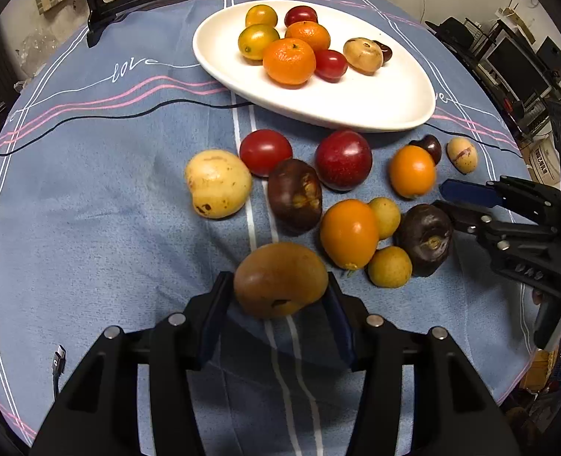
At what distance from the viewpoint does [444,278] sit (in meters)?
0.143

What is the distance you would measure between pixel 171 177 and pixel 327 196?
10.4 cm

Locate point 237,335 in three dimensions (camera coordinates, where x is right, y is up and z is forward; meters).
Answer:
(-0.023, -0.059, 0.113)

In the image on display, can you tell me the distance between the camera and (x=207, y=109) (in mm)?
153

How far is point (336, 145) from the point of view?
0.416 ft

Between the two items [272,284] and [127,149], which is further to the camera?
[127,149]

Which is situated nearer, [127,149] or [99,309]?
[99,309]

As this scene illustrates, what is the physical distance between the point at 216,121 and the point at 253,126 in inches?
1.12

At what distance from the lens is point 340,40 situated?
0.207 m

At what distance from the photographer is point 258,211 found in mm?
139

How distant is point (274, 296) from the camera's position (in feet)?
0.313

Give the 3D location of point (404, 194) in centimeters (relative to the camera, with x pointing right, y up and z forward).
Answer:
(9.2, 2.4, 15.0)

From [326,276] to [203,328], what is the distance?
2.30 inches

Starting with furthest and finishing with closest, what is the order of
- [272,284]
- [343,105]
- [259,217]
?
[343,105] > [259,217] > [272,284]

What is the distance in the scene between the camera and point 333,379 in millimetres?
112

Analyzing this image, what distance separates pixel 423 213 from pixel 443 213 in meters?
0.017

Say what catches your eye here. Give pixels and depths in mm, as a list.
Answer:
- brown-yellow fruit (280, 280): 94 mm

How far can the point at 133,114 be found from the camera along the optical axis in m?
0.143
